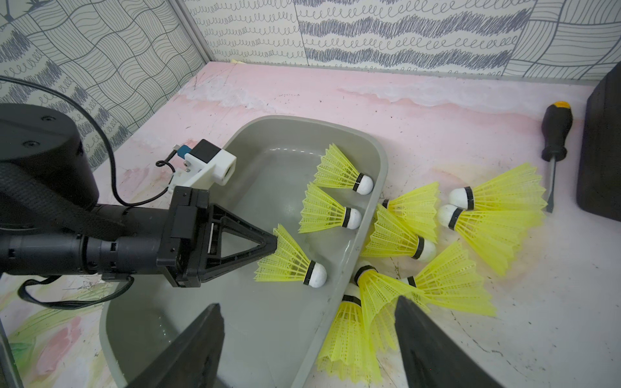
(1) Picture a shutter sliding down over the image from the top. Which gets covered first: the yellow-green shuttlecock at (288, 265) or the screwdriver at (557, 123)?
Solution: The screwdriver.
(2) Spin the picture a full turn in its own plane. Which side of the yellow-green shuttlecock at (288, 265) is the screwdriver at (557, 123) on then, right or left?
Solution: Right.
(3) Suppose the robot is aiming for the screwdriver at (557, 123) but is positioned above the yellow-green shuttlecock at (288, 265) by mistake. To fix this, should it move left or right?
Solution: Right.
